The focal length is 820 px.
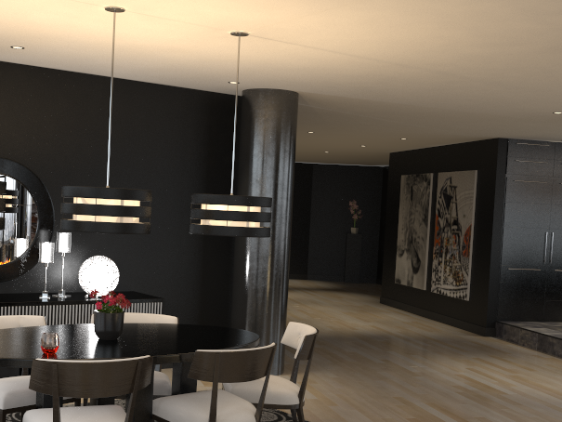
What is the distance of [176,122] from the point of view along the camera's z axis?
25.9ft

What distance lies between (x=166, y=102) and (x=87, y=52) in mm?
1589

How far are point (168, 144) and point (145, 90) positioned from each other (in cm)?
55

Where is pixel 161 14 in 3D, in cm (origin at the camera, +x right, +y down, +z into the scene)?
(-72, -118, 496)

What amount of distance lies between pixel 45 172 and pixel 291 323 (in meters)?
2.73

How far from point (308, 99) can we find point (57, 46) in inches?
120

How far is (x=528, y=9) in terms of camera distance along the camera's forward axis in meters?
4.55

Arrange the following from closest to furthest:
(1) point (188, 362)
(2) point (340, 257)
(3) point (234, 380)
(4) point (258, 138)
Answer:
1. (3) point (234, 380)
2. (1) point (188, 362)
3. (4) point (258, 138)
4. (2) point (340, 257)

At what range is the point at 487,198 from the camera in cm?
1162

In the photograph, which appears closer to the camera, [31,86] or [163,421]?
[163,421]

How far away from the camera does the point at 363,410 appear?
21.9 feet

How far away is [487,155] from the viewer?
11.7m

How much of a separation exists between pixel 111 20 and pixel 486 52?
2.52 meters

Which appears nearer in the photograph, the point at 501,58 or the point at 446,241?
the point at 501,58

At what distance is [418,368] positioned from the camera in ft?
28.6

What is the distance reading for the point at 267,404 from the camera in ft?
17.4

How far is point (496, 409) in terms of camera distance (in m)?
7.02

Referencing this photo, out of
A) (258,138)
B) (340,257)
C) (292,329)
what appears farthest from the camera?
(340,257)

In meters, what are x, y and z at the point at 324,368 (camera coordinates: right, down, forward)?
(0.45, 1.62, 8.40)

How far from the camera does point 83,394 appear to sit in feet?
13.1

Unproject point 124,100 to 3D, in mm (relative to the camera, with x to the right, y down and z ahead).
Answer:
(-1452, -1015, 7561)

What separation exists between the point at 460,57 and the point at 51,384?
3646mm

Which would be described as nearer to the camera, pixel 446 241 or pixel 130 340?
pixel 130 340
